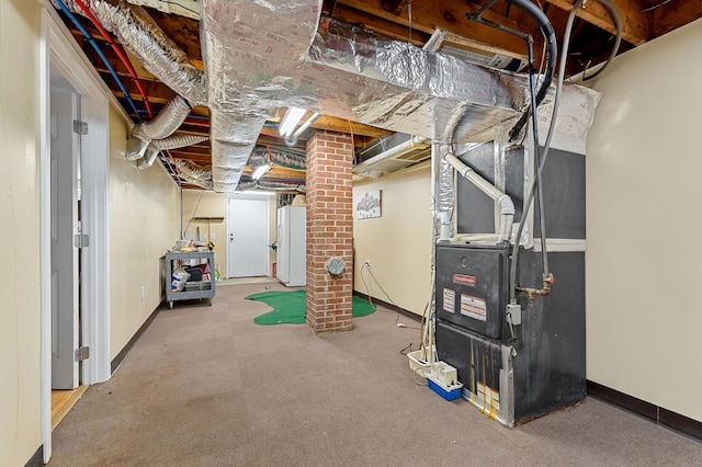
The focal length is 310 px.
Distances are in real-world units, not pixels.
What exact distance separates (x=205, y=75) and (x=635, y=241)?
2.84 meters

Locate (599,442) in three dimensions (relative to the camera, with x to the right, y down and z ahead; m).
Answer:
(1.40, 1.18, 1.73)

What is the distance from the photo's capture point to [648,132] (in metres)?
1.97

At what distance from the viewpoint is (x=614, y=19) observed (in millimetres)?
1721

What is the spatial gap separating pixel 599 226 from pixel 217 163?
3.57 metres

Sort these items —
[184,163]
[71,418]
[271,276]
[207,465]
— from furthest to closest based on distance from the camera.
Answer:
1. [271,276]
2. [184,163]
3. [71,418]
4. [207,465]

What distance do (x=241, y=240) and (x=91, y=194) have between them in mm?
5267

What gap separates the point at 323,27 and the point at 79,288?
2.49m

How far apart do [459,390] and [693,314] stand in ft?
4.71

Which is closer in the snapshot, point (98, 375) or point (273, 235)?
point (98, 375)

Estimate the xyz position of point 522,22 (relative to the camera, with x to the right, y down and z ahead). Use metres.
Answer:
(1.19, -1.46, 2.12)

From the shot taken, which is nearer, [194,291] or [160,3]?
[160,3]

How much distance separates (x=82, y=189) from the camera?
2.30 meters

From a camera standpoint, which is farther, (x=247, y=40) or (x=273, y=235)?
(x=273, y=235)

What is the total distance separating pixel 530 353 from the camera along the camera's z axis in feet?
6.46

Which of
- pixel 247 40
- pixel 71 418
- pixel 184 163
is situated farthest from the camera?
pixel 184 163

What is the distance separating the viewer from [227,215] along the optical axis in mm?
7395

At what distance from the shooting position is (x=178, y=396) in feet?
7.16

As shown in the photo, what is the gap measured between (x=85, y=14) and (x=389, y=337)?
11.2 feet

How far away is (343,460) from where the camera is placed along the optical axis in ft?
5.17

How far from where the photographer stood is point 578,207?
2242 millimetres

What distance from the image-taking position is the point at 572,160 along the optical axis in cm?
220

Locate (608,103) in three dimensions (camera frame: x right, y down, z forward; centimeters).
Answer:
(182, -92, 218)
